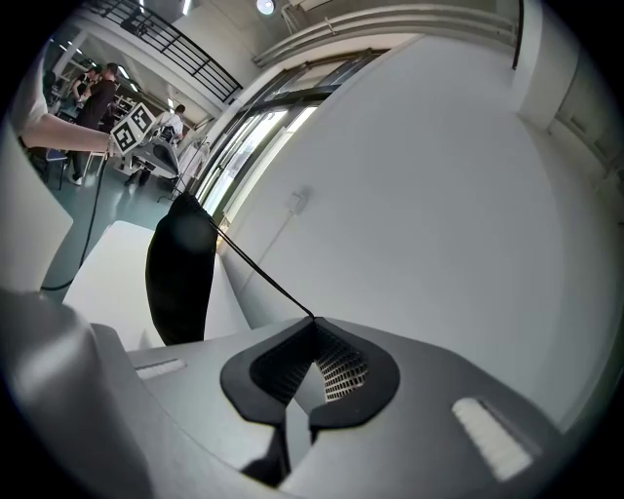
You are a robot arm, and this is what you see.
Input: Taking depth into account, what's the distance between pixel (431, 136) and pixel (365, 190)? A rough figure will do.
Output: 40 centimeters or so.
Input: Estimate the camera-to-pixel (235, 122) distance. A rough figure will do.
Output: Roughly 291 centimeters.
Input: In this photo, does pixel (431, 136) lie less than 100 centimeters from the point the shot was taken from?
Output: Yes
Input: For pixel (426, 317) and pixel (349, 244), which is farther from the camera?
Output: Pixel (349, 244) is the more distant one.
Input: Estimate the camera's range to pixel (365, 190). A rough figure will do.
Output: It's about 53 centimeters away.
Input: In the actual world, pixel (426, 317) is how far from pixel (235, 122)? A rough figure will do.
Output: Straight line: 493 centimeters.
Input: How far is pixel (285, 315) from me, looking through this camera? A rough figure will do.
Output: Roughly 57 centimeters.
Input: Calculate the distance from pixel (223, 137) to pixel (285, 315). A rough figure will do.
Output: ~434 centimeters
